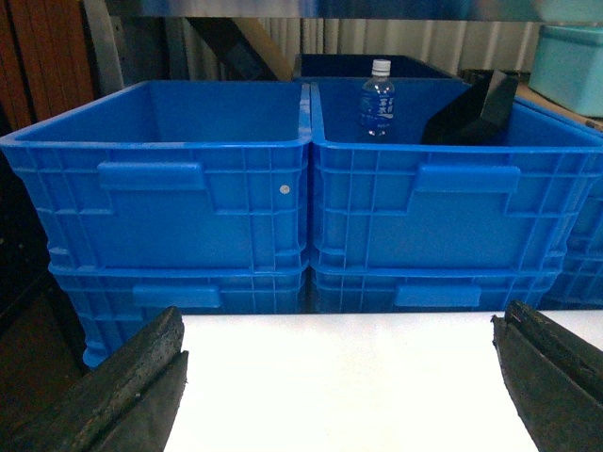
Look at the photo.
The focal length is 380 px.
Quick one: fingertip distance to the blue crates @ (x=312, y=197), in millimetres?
351 millimetres away.
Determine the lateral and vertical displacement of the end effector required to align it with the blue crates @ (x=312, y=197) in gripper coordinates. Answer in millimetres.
It's 4 millimetres to the left and 118 millimetres down in the gripper's frame.
